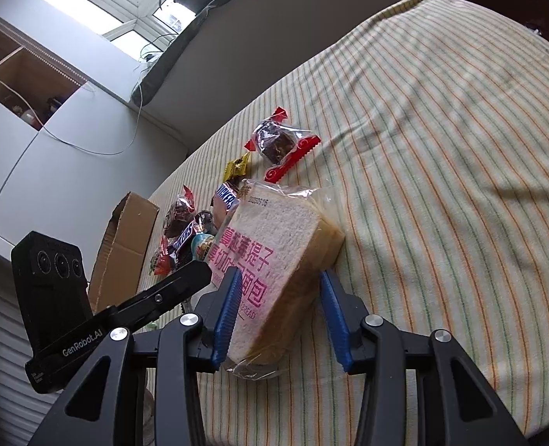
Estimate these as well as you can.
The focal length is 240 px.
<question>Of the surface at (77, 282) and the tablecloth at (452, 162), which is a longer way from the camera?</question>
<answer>surface at (77, 282)</answer>
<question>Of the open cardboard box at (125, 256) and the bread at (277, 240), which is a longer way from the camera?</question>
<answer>open cardboard box</answer>
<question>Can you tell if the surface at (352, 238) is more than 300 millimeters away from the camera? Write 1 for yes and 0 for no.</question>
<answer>0</answer>
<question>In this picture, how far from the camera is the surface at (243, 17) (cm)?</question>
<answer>48.3</answer>
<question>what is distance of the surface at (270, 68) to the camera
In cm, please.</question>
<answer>63.0</answer>
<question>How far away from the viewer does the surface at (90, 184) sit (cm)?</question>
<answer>51.3</answer>
